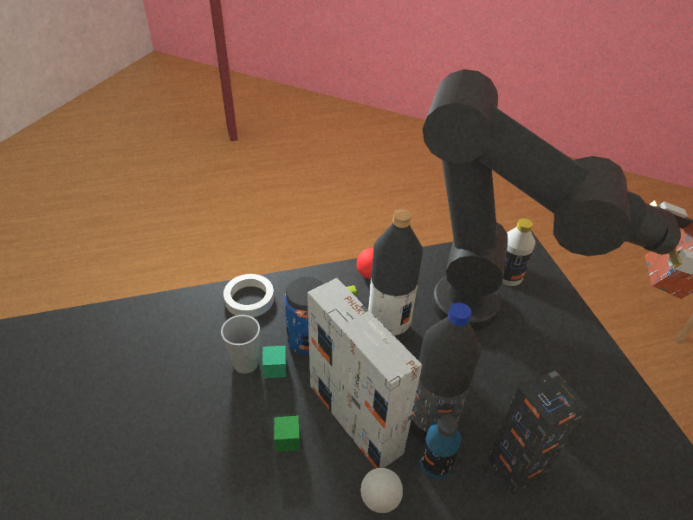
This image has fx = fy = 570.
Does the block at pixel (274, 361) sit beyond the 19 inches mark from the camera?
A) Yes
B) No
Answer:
A
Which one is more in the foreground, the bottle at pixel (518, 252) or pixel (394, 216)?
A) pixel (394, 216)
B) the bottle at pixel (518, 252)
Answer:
A
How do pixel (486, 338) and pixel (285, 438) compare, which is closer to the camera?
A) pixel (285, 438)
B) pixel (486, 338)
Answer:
A
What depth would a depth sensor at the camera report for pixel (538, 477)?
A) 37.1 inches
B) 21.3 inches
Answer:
A
